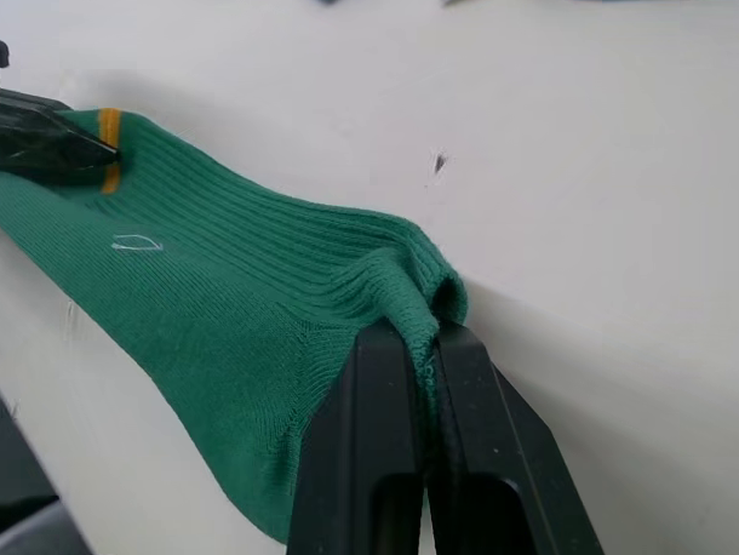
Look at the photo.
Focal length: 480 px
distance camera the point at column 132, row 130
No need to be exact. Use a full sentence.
The range from the camera to the point at column 132, row 130 is 19 cm.
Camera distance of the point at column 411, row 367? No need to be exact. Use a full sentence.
Judging by eye, the point at column 411, row 367 is 7 cm from the camera.
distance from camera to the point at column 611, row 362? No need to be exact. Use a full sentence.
The point at column 611, row 362 is at a depth of 12 cm.
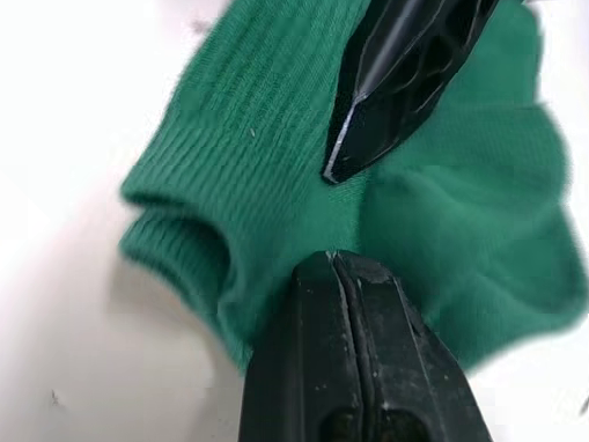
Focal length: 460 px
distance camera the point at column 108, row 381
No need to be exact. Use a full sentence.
The range from the camera to the point at column 108, row 381 is 9 cm.
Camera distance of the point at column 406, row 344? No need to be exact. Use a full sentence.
Judging by eye, the point at column 406, row 344 is 6 cm from the camera.
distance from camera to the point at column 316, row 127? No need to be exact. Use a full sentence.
The point at column 316, row 127 is at a depth of 9 cm.
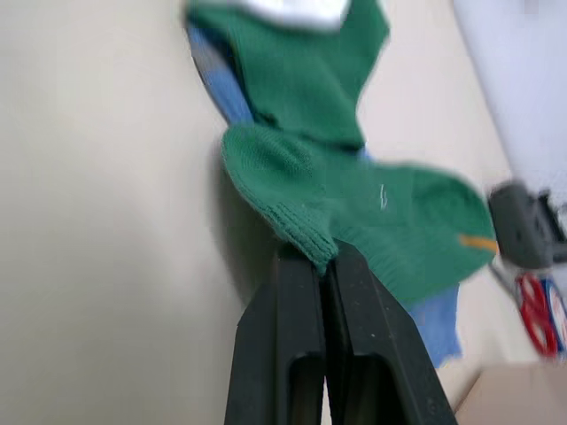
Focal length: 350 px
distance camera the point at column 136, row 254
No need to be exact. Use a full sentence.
The range from the camera to the point at column 136, row 254 is 10 cm.
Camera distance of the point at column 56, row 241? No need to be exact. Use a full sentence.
Judging by eye, the point at column 56, row 241 is 9 cm from the camera.
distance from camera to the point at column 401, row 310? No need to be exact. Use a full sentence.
The point at column 401, row 310 is at a depth of 7 cm.
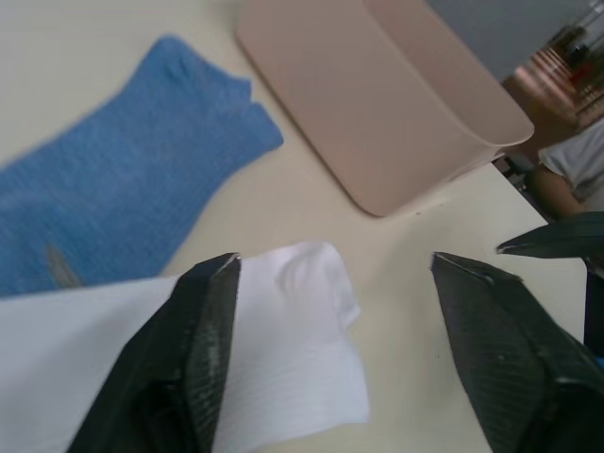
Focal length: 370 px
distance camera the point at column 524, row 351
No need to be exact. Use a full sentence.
The range from the camera to the point at column 524, row 351 is 6 cm.
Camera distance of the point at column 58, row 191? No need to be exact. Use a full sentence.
Judging by eye, the point at column 58, row 191 is 15 cm from the camera.
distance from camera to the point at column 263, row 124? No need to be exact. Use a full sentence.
The point at column 263, row 124 is at a depth of 26 cm.
